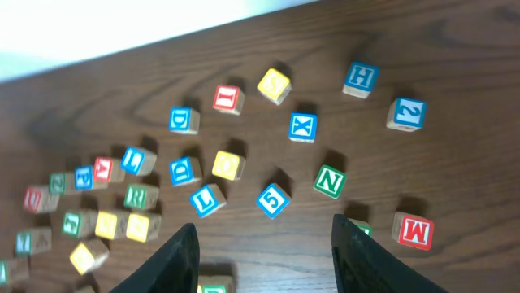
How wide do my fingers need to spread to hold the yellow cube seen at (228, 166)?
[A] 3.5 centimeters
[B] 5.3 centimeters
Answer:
[A]
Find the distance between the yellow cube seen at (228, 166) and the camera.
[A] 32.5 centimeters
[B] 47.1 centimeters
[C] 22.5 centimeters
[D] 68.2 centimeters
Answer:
[A]
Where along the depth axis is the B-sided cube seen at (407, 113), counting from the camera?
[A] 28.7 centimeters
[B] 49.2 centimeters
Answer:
[A]
